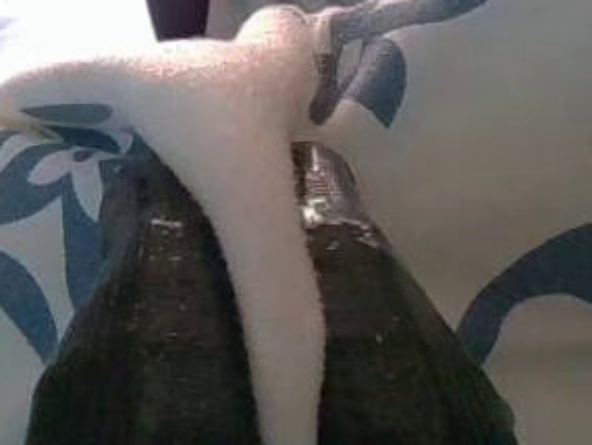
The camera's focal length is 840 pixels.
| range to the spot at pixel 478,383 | 6.6cm. |
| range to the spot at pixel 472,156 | 10.7cm. |
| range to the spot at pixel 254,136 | 8.1cm. |
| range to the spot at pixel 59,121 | 11.8cm. |
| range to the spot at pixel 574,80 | 11.0cm. |
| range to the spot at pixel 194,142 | 8.1cm. |
